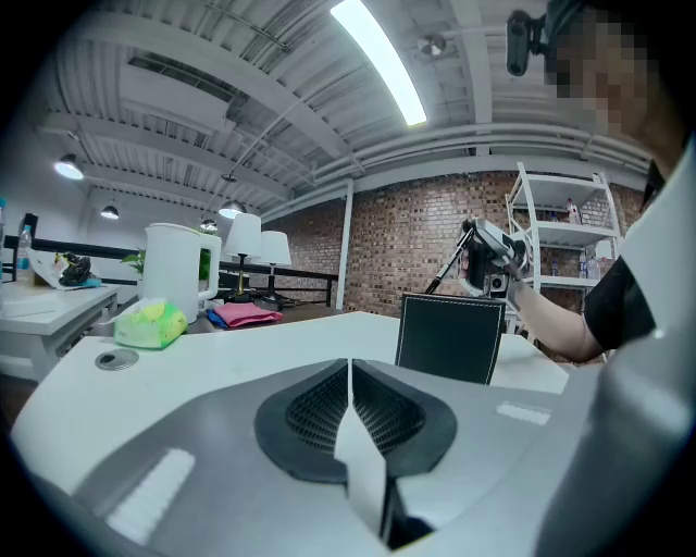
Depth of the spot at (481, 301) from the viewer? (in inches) It's roughly 6.2 inches from the lens.
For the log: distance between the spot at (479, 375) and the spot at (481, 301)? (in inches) Just about 3.5 inches.
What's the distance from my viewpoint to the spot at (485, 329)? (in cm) I'd estimate 15.1 centimetres.
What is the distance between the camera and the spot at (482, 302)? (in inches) Roughly 6.2 inches.
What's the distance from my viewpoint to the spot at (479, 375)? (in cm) About 14.7 centimetres from the camera.
